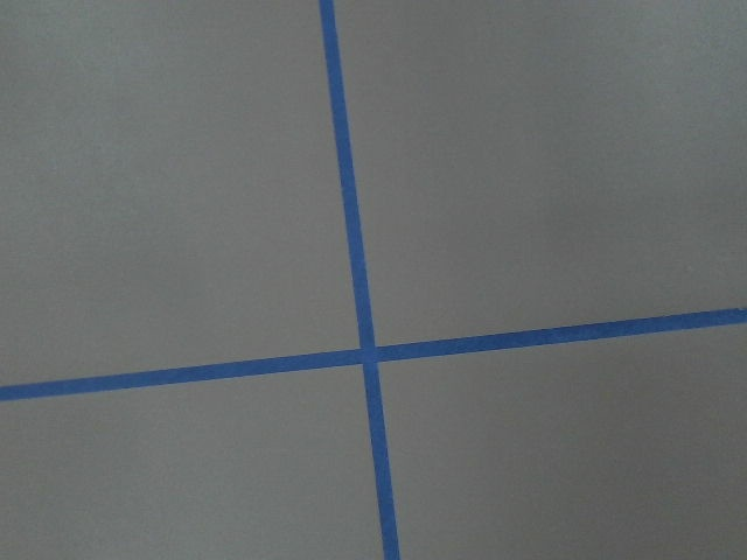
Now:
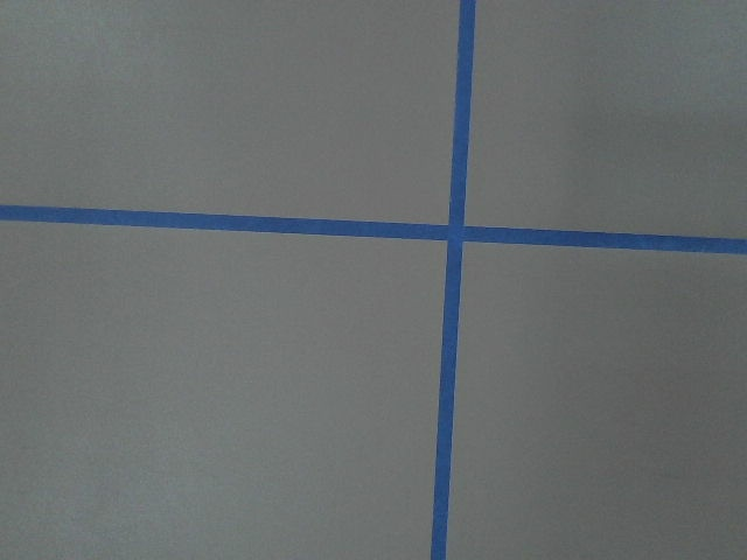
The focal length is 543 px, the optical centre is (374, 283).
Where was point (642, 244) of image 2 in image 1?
[557, 337]
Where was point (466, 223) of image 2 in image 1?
[377, 344]
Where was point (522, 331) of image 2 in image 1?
[453, 445]
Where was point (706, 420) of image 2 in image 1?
[666, 512]
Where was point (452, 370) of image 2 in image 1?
[388, 496]
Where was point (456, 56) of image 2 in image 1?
[342, 188]
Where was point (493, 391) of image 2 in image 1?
[434, 513]
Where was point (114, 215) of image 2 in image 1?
[42, 388]
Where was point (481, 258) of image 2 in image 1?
[398, 376]
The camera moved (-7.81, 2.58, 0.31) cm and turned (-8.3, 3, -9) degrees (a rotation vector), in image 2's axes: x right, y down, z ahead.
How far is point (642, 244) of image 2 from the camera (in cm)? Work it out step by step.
Same point in image 1: (557, 337)
Lens distortion: small
Corrected for the turn = (557, 337) rotated by (8.3, -3, 9) degrees = (520, 283)
Parallax in x = 520 − 642 = -122 px
Pixels from centre = 520 − 374 = 146 px
Depth = (focal length × move right − pixels from centre × move ahead) ÷ parallax = (543 × (-7.81) − 146 × 0.31) ÷ (-122) = (-4240.83 − 45.26) ÷ (-122) = -4286.09 ÷ (-122) = 35.1 cm
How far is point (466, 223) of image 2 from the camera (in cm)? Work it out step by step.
Same point in image 1: (377, 344)
Lens distortion: small
Corrected for the turn = (377, 344) rotated by (8.3, -3, 9) degrees = (345, 263)
Parallax in x = 345 − 466 = -121 px
Pixels from centre = 345 − 374 = -29 px
Depth = (focal length × move right − pixels from centre × move ahead) ÷ parallax = (543 × (-7.81) − (-29) × 0.31) ÷ (-121) = (-4240.83 − (-8.99)) ÷ (-121) = -4231.84 ÷ (-121) = 35.0 cm
